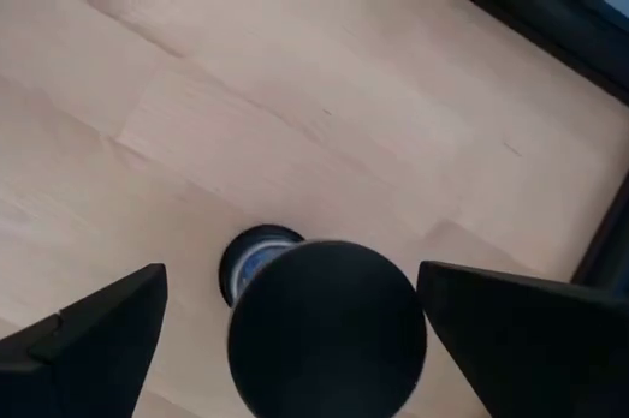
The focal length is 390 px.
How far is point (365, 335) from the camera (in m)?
0.088
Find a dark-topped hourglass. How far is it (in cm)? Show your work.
Pixel: (325, 330)
Endpoints: (229, 329), (425, 329)
Apparent size = 425 - 229 = 196 px
Physical size ≈ 4.6 cm
Distance = focal length · physical size / apparent size = 390 · 4.6 / 196 = 9.2 cm
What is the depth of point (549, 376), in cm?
6.6
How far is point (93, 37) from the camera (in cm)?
17.4
